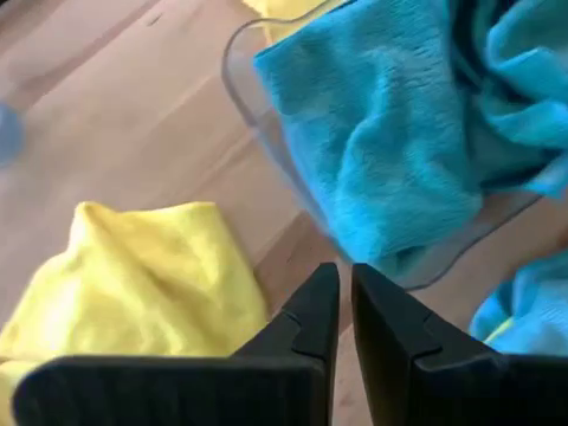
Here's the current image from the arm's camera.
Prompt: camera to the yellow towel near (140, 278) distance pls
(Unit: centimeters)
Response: 27.7 centimeters or so.

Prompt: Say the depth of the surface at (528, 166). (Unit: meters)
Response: 0.216 meters from the camera.

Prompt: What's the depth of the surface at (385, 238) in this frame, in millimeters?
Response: Around 193 millimeters.

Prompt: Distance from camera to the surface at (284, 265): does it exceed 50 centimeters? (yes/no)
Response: No.

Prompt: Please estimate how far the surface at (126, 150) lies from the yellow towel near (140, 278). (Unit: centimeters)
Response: It comes to 11.0 centimeters.

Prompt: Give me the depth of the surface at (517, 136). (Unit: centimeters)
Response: Its depth is about 20.0 centimeters.

